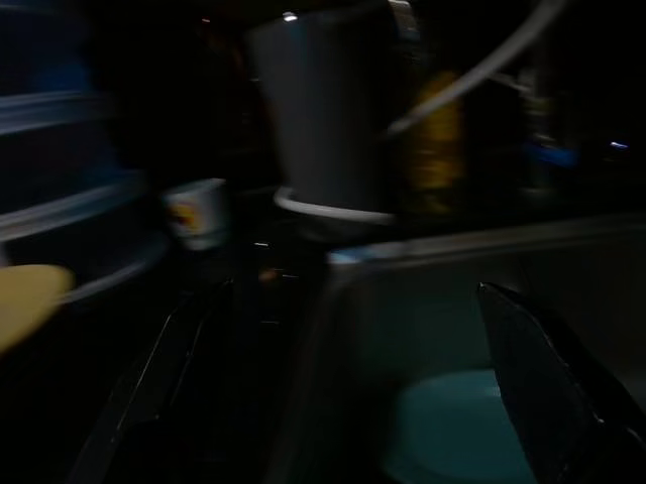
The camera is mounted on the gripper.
* **farther-by the surface at (397,109) vs the surface at (295,380) (centimetres):** 18
* **viewer distance to the surface at (378,237) (centimetres):** 47
* **depth to the surface at (398,254) (centimetres):** 45
* **the surface at (533,207) camera distance (centimetres):** 44
